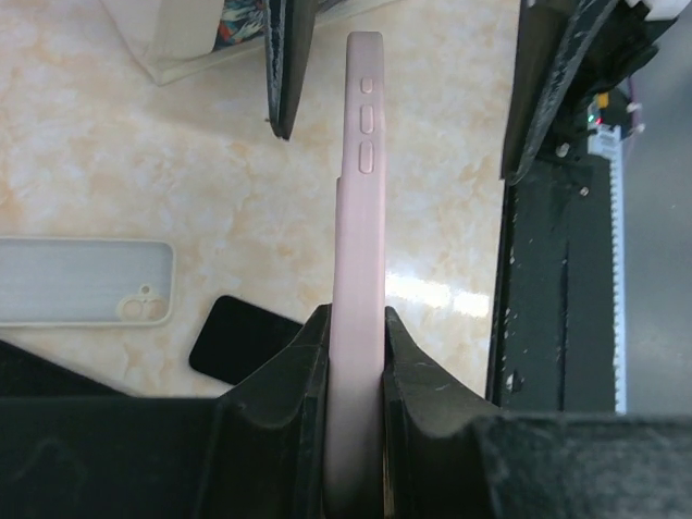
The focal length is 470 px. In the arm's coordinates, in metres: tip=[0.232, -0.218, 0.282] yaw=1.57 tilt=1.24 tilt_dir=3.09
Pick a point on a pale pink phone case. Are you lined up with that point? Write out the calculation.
Pale pink phone case: pixel (354, 437)
Going straight down, the gripper lands at: (353, 319)
Error right in the picture ≈ -0.007 m
Error up in the picture ≈ -0.035 m
Picture right, in the arm's axes = (cos(yaw), sin(yaw)) = (cos(1.57), sin(1.57)) = (0.001, 1.000)
Picture up, in the arm's axes = (-sin(yaw), cos(yaw)) = (-1.000, 0.001)
Move = error right × picture right + error up × picture up = -0.007 × (0.001, 1.000) + (-0.035) × (-1.000, 0.001) = (0.035, -0.007) m
Target = tip + move = (0.232, -0.218) + (0.035, -0.007) = (0.267, -0.225) m
Distance to move = √(0.035² + (-0.007)²) = 0.036 m
Lined up (within 0.02 m)? 0.036 ≥ 0.02, so no
